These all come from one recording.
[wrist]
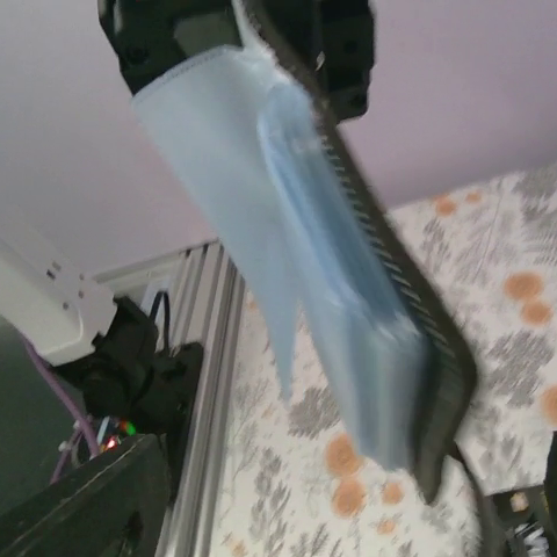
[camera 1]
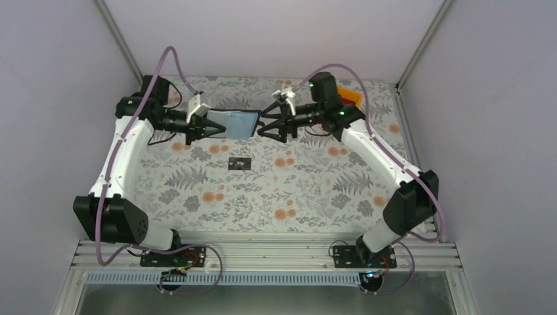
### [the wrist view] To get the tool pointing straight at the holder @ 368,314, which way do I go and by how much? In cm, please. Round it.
0 right, 3 up

